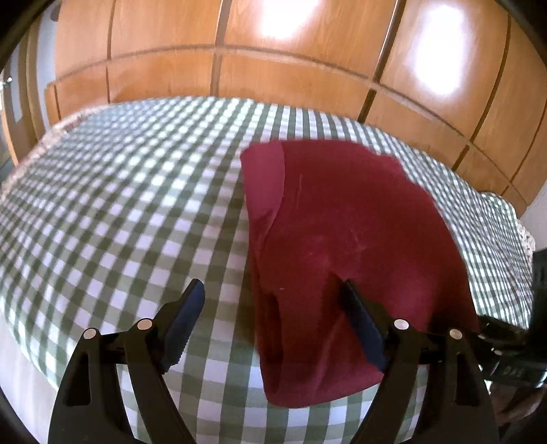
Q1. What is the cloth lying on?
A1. It is lying on a bed with a green and white checked cover.

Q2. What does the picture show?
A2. A dark red piece of cloth lies on a checked bed cover in front of a curved wooden panel, with black gripper fingers at the bottom of the view.

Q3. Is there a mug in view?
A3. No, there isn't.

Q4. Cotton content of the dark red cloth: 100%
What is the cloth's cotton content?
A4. 100%

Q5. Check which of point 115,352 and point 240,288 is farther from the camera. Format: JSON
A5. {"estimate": "point 240,288"}

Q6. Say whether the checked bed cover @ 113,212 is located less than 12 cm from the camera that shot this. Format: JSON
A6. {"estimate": false}

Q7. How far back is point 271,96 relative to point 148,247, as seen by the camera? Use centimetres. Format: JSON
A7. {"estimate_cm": 28.1}

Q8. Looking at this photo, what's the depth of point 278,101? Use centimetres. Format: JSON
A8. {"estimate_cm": 47.7}

